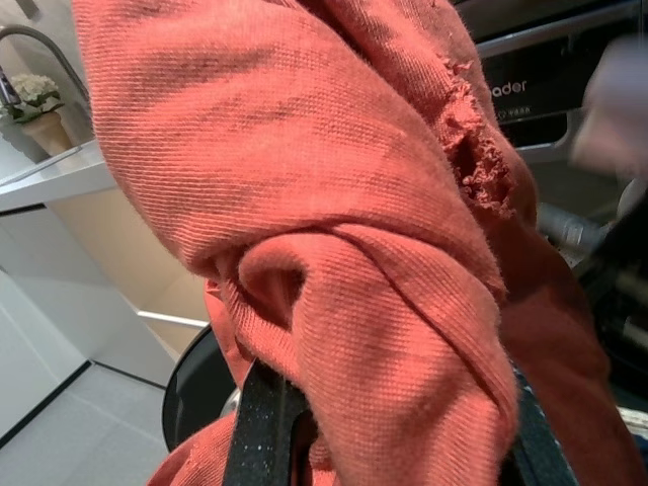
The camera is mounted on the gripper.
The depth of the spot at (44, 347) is 127.4 cm.
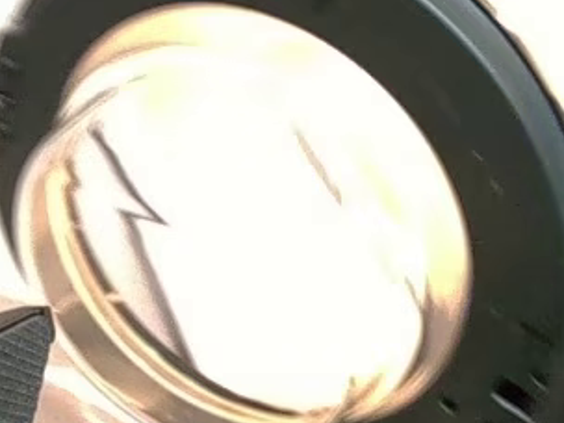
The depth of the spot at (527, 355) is 37.0 cm.
